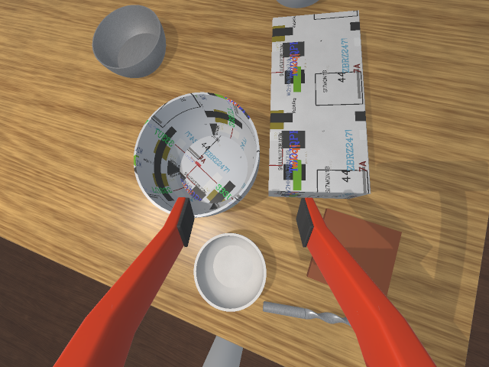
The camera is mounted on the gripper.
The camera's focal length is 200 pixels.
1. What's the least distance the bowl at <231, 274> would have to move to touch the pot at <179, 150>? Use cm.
2.6 cm
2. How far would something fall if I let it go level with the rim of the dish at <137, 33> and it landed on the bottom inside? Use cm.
3.6 cm
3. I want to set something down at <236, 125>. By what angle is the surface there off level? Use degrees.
75°
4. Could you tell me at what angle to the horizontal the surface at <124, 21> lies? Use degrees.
74°
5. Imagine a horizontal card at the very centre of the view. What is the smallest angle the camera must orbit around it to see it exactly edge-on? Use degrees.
78°
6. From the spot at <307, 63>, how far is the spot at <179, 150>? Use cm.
20.2 cm
